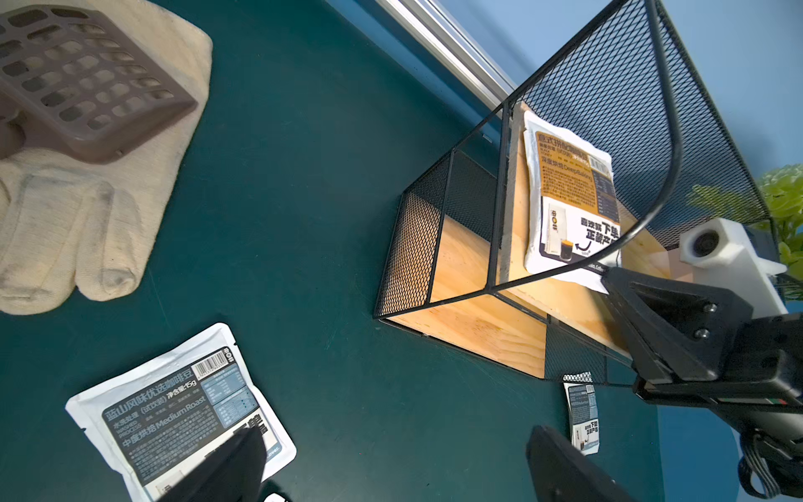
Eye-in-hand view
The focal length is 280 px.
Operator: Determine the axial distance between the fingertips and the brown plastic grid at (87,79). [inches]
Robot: 6.7 in
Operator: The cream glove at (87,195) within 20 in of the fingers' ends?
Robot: yep
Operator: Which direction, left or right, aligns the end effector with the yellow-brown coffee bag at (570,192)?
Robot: right
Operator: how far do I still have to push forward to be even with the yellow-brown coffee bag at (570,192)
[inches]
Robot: 5.2 in
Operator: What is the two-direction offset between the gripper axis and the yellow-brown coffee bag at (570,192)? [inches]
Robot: 4.7 in right; 1.7 in up
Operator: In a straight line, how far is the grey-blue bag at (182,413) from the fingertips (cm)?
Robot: 19.5 cm
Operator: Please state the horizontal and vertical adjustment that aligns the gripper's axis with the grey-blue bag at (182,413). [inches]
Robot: 6.1 in left; 3.6 in down
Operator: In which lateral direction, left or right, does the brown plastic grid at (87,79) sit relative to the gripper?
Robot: left
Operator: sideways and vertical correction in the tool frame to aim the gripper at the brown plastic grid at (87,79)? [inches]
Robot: 8.6 in left; 4.3 in up
